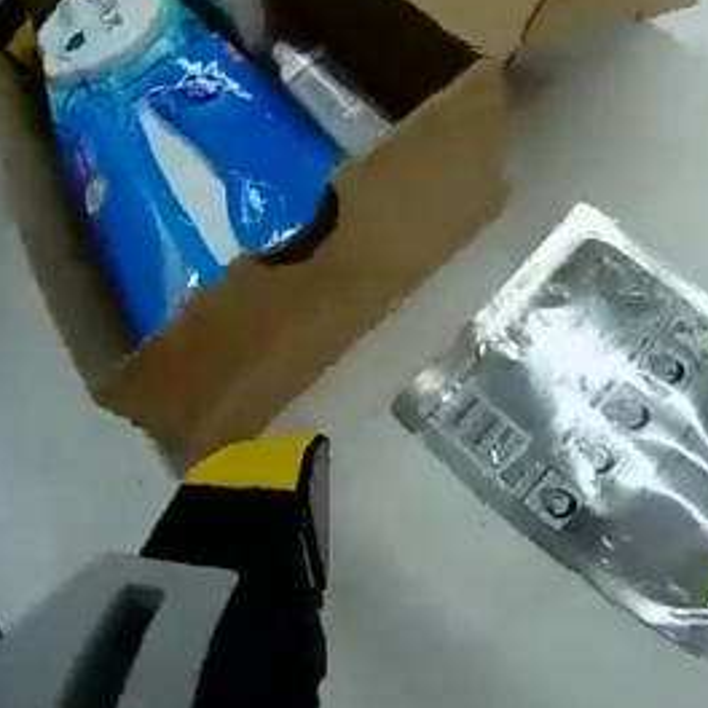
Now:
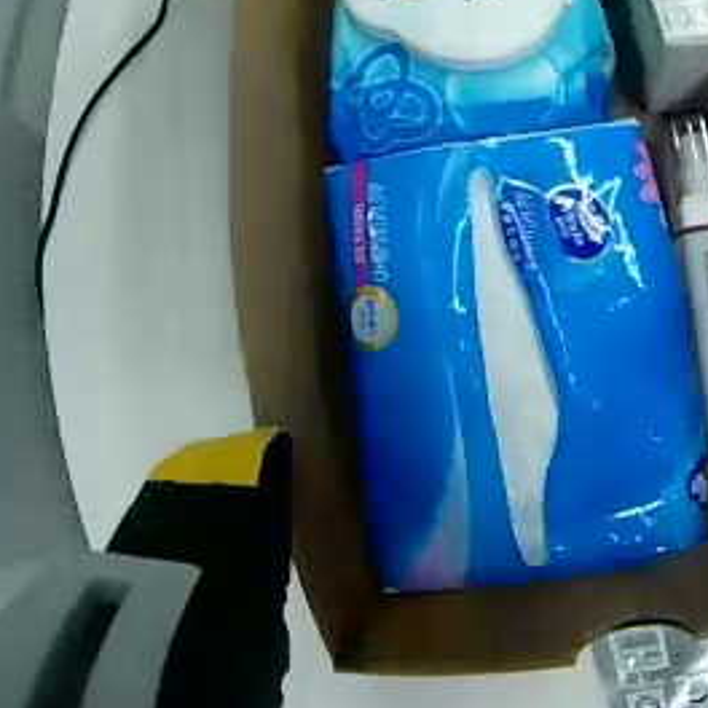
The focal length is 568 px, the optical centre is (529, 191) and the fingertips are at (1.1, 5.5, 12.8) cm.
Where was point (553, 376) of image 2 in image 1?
[210, 163]
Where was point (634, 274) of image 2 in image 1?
[242, 95]
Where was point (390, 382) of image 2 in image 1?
[114, 221]
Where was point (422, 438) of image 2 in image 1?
[140, 237]
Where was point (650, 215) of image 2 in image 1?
[243, 68]
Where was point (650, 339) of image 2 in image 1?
[268, 120]
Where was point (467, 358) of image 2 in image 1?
[155, 181]
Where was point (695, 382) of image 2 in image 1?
[328, 141]
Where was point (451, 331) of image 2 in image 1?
[141, 171]
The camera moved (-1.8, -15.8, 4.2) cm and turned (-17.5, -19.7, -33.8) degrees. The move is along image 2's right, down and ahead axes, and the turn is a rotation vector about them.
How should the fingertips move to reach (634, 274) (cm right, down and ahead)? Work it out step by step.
Match in image 1: (242, 95)
Lens distortion: too large to triangulate
Depth ≈ 15.4 cm
Right of the camera = (x - centre x) * depth / focal length = (634 - 529) * 15.4 / 568 = 2.8 cm
Down from the camera = (y - centre y) * depth / focal length = (274 - 191) * 15.4 / 568 = 2.3 cm
Offset = (right, down, depth) - fingertips = (2.8, 2.3, 15.4) - (1.1, 5.5, 12.8) = (1.7, -3.2, 2.6) cm
Is that point where the fingertips would close? no
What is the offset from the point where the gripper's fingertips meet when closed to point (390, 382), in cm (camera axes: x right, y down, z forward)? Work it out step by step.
Match in image 1: (114, 221)
Lens distortion: too large to triangulate
Depth ≈ 14.3 cm
Right of the camera ≈ -3.7 cm
Down from the camera ≈ 5.1 cm
Offset = (right, down, depth) - fingertips = (-3.7, 5.1, 14.3) - (1.1, 5.5, 12.8) = (-4.8, -0.4, 1.5) cm
Is that point where the fingertips would close? no
